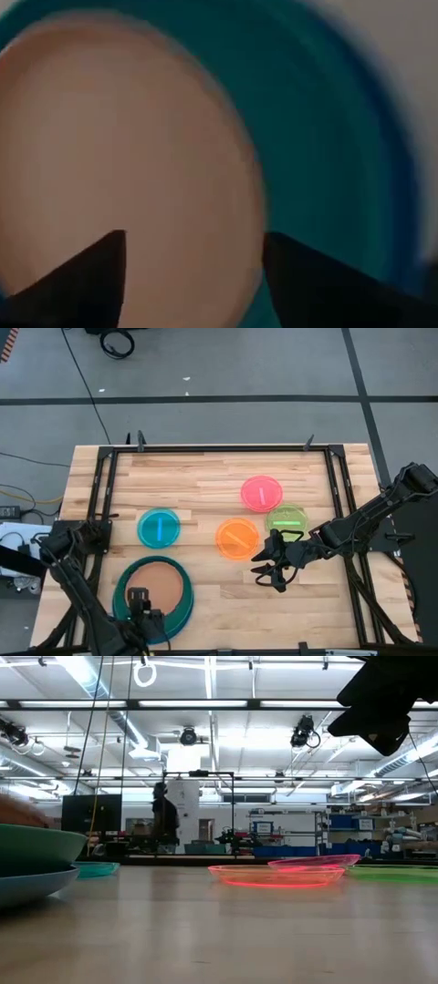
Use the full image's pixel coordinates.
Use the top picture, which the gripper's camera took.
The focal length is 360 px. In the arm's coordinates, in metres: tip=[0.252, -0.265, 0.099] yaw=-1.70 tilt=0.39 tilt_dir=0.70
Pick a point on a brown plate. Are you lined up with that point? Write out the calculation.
Brown plate: pixel (110, 151)
Going straight down, the gripper lands at: (232, 211)
Offset right in the picture ≈ -0.073 m
Offset up in the picture ≈ 0.032 m
Picture right, in the arm's axes = (cos(yaw), sin(yaw)) = (cos(-1.70), sin(-1.70)) = (-0.129, -0.992)
Picture up, in the arm's axes = (-sin(yaw), cos(yaw)) = (0.992, -0.129)
Move = offset right × picture right + offset up × picture up = -0.073 × (-0.129, -0.992) + 0.032 × (0.992, -0.129) = (0.041, 0.068) m
New position = tip + move = (0.252, -0.265) + (0.041, 0.068) = (0.293, -0.197) m
Length of the move = √(0.041² + 0.068²) = 0.079 m
Lined up (within 0.02 m)? 0.079 ≥ 0.02, so no
